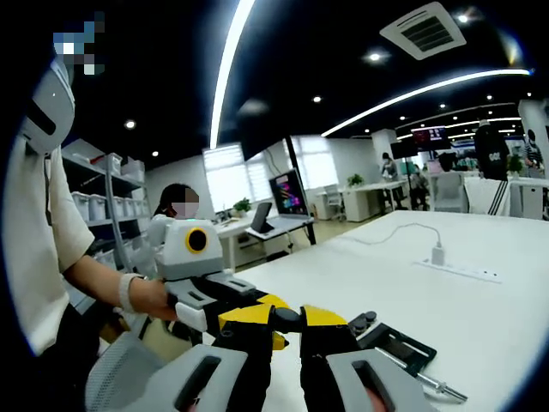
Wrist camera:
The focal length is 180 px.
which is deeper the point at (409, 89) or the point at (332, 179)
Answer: the point at (332, 179)
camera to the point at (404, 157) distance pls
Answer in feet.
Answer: 9.6 feet
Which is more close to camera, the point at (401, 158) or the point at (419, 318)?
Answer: the point at (419, 318)
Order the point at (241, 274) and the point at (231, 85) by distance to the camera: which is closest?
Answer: the point at (241, 274)
